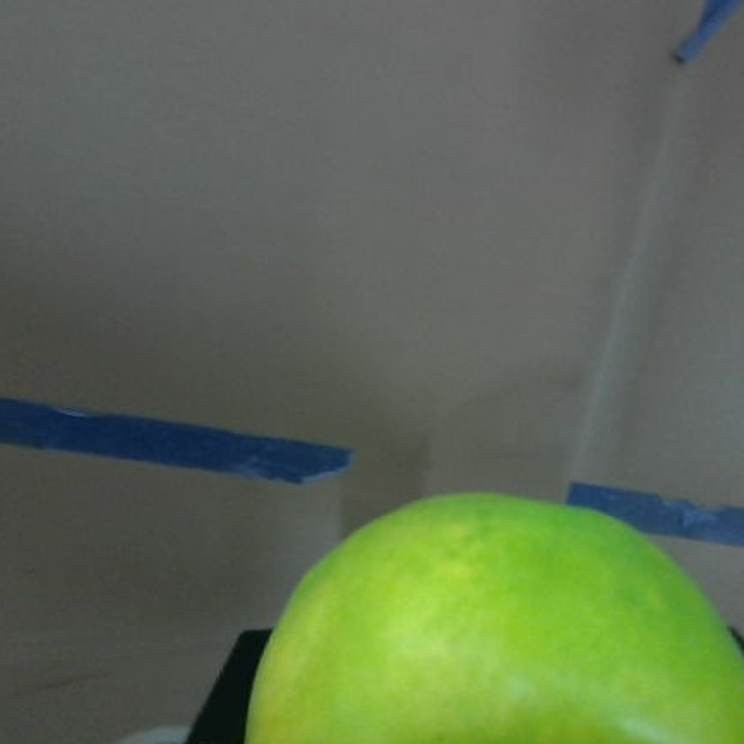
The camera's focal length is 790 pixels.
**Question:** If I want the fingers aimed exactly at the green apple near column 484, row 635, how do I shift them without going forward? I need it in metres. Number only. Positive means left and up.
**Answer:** +0.002, +0.018

